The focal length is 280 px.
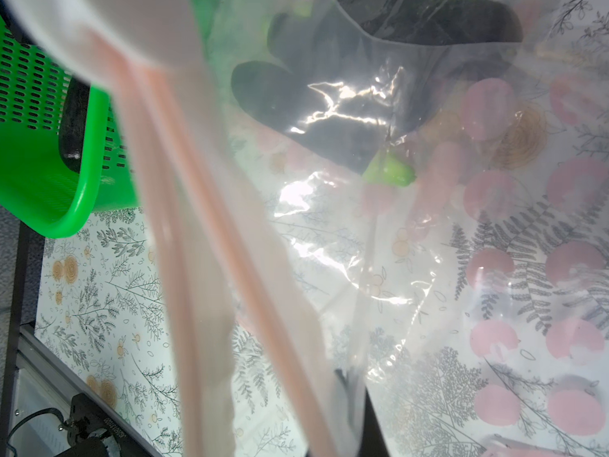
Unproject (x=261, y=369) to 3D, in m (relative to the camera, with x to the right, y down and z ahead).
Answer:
(-0.038, 0.123, 0.266)

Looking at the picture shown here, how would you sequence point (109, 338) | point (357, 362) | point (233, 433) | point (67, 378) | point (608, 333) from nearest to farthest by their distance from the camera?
point (608, 333), point (357, 362), point (233, 433), point (109, 338), point (67, 378)

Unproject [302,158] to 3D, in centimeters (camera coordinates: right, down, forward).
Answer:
(0.0, -5.4, 22.9)

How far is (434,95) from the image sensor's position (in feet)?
0.594

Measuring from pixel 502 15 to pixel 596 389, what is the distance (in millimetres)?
221

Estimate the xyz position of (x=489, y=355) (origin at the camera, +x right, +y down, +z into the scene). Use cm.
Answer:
(12.1, 7.8, 16.5)

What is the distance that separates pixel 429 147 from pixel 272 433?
0.267 meters

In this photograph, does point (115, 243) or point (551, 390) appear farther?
point (115, 243)

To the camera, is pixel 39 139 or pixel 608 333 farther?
pixel 39 139

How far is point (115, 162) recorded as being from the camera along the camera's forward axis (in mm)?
253

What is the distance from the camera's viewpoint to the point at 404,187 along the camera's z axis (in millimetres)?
193

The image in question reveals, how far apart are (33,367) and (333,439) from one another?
2.147ft

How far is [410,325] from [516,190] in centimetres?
11.1

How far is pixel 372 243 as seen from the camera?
0.206 metres

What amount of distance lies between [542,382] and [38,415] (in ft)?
2.189

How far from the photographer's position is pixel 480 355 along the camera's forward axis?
168 mm

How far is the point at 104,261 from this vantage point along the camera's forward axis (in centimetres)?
41.3

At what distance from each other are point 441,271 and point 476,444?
0.108 meters

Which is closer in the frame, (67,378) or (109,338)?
(109,338)

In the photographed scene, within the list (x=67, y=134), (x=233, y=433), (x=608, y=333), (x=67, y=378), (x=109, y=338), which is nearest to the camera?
(x=608, y=333)

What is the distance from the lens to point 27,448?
1.686 ft

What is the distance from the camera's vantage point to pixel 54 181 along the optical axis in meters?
0.353

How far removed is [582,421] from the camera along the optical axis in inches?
5.46
